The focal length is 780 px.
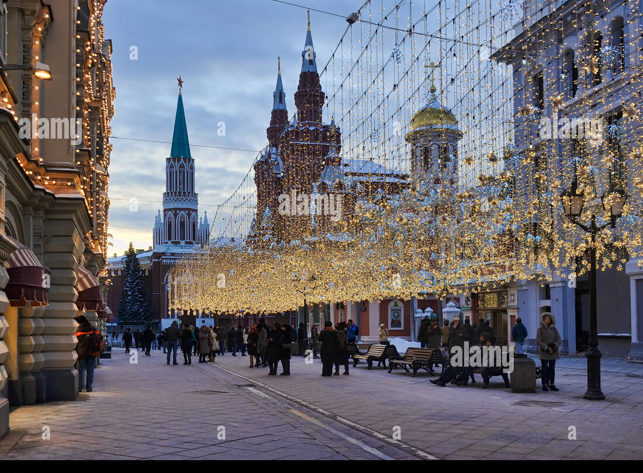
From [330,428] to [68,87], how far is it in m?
11.6

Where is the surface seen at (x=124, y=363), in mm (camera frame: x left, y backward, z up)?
(9564, -37641, -6168)

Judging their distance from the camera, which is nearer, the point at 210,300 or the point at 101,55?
the point at 101,55

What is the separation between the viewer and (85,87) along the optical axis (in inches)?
971

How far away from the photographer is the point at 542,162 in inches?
1372

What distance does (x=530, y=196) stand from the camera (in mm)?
32722

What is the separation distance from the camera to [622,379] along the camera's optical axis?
21836 mm

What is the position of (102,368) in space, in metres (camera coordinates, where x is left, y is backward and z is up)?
(9.18, -32.46, -5.54)

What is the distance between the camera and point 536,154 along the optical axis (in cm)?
3463

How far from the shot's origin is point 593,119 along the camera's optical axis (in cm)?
2972

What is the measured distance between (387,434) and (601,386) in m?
9.74

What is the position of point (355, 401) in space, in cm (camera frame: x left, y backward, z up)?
(-72, -1661, -352)

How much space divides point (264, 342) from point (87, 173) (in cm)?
1008

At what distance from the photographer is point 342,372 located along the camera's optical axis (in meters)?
26.2

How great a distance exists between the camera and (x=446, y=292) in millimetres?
42623

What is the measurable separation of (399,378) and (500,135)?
50.1ft

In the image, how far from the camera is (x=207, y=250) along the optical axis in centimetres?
7741

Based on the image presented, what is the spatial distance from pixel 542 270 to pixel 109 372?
20103 mm
